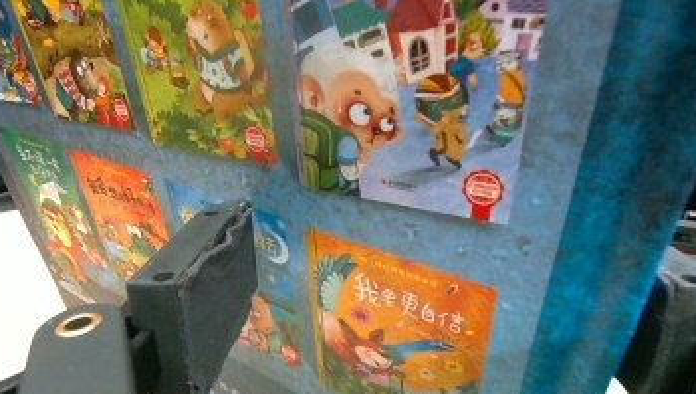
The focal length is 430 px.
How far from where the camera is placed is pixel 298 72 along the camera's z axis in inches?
3.14

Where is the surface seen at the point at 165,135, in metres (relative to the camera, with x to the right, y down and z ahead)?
(-0.049, -0.016, 0.116)

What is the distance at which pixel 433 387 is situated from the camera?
0.093 metres

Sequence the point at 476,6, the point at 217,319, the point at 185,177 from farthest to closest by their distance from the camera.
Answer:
the point at 185,177 → the point at 217,319 → the point at 476,6

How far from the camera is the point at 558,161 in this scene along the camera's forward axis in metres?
0.062

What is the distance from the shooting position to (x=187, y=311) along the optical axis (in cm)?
7.3

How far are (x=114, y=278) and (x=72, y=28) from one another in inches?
4.53

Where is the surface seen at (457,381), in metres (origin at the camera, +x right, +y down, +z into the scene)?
(0.023, 0.039, 0.088)

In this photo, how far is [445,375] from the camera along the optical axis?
0.294ft

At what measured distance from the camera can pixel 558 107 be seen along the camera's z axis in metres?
0.059

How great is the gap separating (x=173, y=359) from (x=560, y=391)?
0.069 m

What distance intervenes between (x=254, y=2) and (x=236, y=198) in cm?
4.7

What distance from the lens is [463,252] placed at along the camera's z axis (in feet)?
0.250

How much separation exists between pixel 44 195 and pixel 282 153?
0.164 meters

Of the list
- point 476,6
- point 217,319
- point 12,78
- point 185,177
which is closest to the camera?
point 476,6

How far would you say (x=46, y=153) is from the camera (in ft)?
0.590

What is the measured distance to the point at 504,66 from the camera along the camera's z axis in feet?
0.200

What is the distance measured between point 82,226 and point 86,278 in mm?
34

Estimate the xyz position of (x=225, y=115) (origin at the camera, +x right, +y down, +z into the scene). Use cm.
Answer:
(-2.7, -1.8, 9.4)

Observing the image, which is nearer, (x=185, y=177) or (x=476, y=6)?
(x=476, y=6)

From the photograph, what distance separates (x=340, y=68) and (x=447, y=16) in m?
0.020

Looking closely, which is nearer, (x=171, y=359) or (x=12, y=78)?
(x=171, y=359)

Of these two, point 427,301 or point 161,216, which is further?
point 161,216
